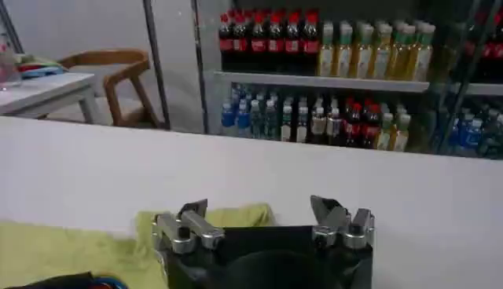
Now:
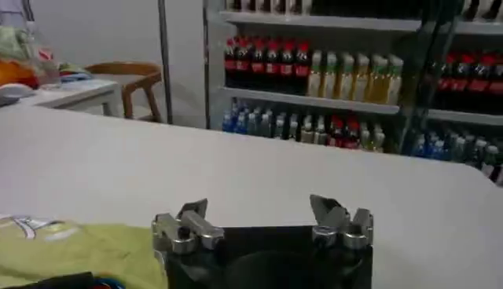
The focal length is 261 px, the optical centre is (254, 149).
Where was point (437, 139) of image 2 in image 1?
[472, 117]
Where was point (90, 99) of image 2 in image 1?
[63, 97]
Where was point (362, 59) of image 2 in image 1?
[383, 27]
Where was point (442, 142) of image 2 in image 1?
[478, 121]
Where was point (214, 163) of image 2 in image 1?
[211, 192]
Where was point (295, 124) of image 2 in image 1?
[304, 110]
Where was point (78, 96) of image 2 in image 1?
[44, 96]
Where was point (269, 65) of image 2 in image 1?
[271, 42]
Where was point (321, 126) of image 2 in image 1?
[335, 111]
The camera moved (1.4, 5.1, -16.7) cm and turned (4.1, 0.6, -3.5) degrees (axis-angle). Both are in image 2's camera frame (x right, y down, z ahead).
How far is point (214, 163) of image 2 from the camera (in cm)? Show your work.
Same point in image 1: (211, 192)
Lens distortion: small
Without the rotation = (211, 192) rotated by (-4.1, -0.6, 3.5) degrees = (204, 209)
Shift in y = 209 − 163 = 46 px
Pixels from centre = 209 − 149 = 60 px
Depth = (focal length × move down − pixels from centre × move ahead) ÷ shift = (261 × 5.1 − 60 × (-16.7)) ÷ 46 = (1331.1 − (-1002)) ÷ 46 = 2333.1 ÷ 46 = 50.7 cm
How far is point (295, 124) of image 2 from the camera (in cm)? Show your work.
Same point in image 1: (304, 110)
Lens distortion: small
Without the rotation = (304, 110) rotated by (-4.1, -0.6, 3.5) degrees = (302, 132)
Shift in y = 132 − 124 = 8 px, too small to triangulate
Depth by eye ≈ 136.0 cm
